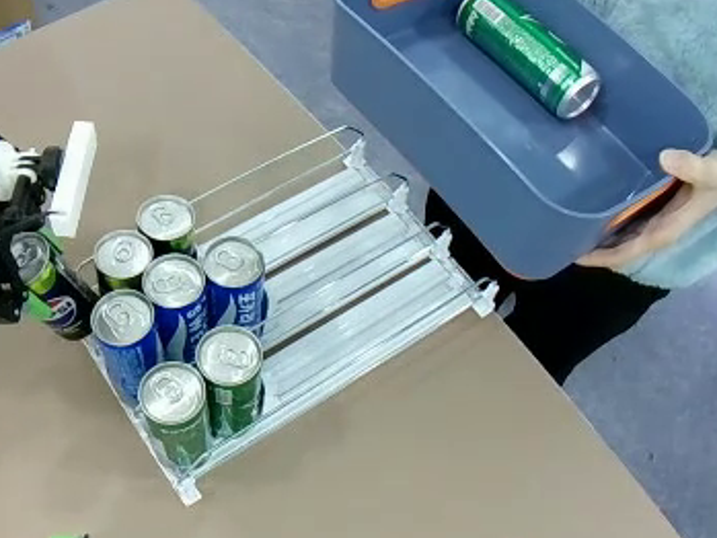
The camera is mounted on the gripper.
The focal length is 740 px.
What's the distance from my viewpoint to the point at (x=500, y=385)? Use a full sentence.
In this image, the depth of the point at (x=500, y=385) is roughly 28.9 inches.
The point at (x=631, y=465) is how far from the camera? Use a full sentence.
The point at (x=631, y=465) appears at a camera distance of 66.6 inches.
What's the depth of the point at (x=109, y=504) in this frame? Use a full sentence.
In this image, the depth of the point at (x=109, y=504) is roughly 24.4 inches.
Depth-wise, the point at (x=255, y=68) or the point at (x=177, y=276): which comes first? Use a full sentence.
From the camera's viewpoint, the closer of the point at (x=255, y=68) and the point at (x=177, y=276) is the point at (x=177, y=276).
